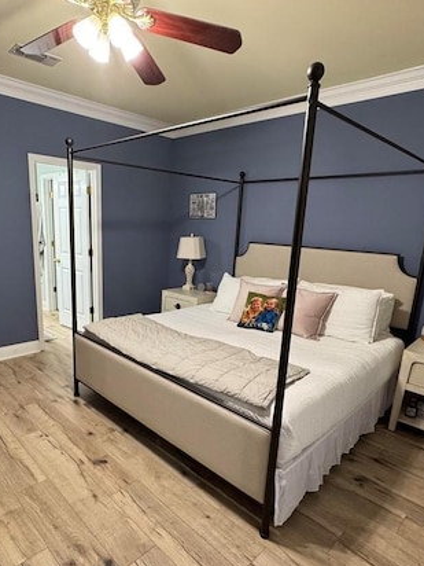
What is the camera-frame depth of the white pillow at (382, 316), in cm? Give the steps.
Edges: (384, 291), (374, 342)
Real span across the view ≈ 37.9 cm
Apparent span = √((384 - 374)² + (342 - 291)²) = 52 px
Focal length ≈ 350 px
Distance = focal length × real span / apparent span = 350 × 37.9 / 52 = 255.1 cm
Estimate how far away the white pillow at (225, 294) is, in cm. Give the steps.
Edges: (233, 276), (219, 312)
Real span across the view ≈ 36.0 cm
Apparent span = √((233 - 219)² + (312 - 276)²) = 39 px
Distance = focal length × real span / apparent span = 350 × 36.0 / 39 = 323.1 cm
